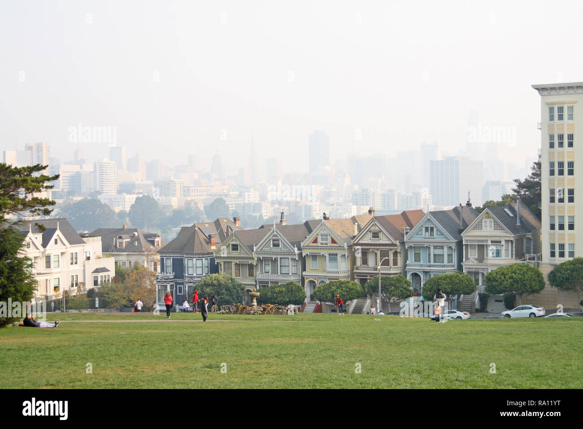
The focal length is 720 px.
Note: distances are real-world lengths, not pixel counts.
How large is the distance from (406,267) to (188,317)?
32.7 meters

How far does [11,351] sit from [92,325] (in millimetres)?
11944

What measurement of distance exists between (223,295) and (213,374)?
51.7 metres

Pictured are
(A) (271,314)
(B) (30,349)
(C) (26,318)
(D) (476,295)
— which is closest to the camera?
(B) (30,349)

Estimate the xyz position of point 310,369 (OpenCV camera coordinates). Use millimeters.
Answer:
(567, 4620, 21312)

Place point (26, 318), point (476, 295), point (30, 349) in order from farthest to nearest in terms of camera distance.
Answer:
point (476, 295)
point (26, 318)
point (30, 349)

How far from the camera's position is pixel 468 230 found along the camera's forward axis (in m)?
68.6

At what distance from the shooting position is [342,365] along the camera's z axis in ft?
73.1

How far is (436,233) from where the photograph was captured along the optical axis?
69.7m

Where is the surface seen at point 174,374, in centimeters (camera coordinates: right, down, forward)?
(-343, 467, 2095)

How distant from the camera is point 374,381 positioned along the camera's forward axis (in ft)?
63.8

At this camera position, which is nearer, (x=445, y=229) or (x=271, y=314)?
(x=271, y=314)

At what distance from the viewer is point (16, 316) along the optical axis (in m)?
35.7

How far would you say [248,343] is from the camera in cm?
2739

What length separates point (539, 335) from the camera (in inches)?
1172

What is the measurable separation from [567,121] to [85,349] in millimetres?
53392

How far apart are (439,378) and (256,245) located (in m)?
57.1

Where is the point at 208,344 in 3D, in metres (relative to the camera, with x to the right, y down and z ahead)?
(-3.13, 4.93, 27.11)

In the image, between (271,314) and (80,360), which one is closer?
(80,360)

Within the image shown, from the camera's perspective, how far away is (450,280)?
64375 mm

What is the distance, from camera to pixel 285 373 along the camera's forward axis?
821 inches

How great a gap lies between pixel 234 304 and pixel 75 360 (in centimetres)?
4800
